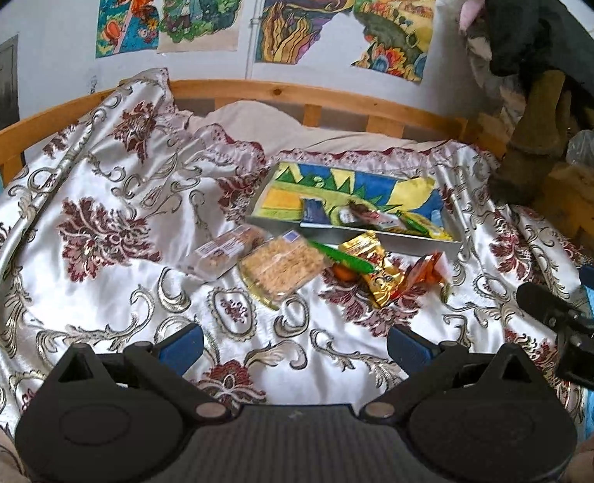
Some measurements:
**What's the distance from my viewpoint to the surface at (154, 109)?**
0.534 metres.

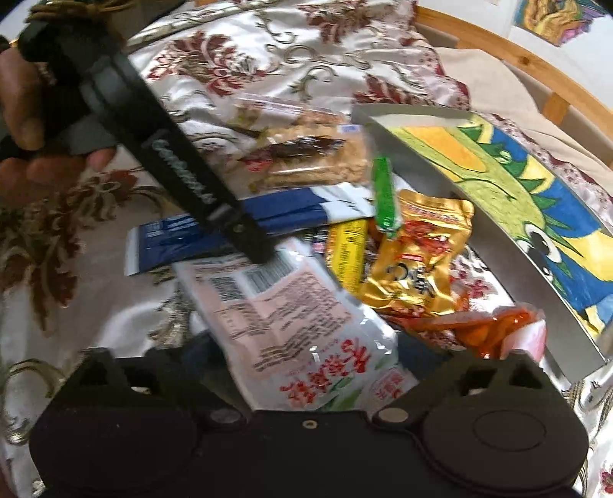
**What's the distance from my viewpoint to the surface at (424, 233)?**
0.192 metres.

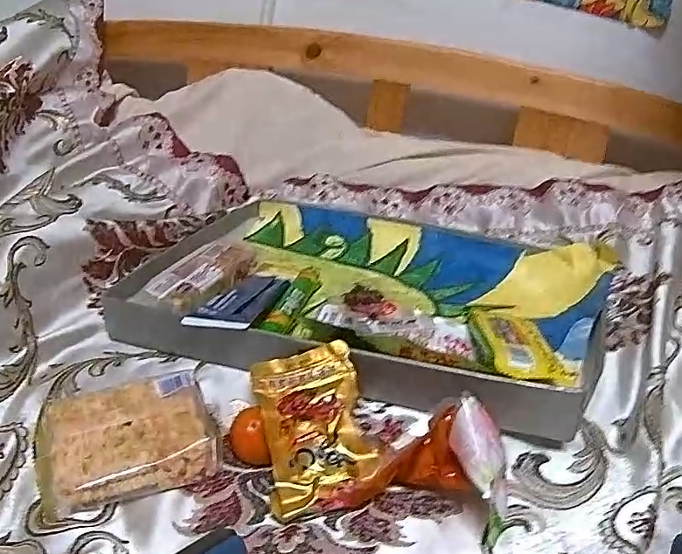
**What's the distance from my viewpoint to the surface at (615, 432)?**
0.385 metres.

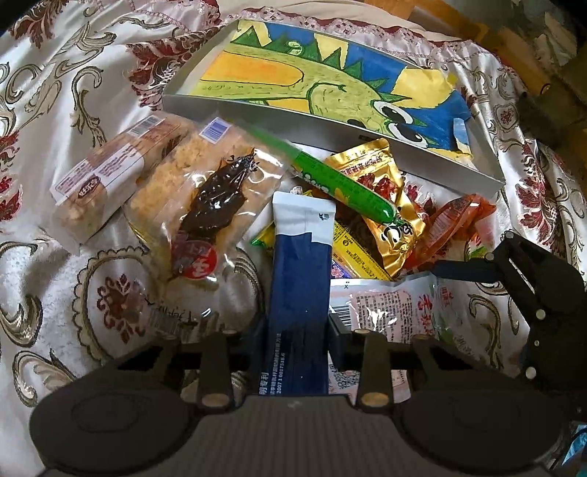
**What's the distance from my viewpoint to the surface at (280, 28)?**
0.302 metres.

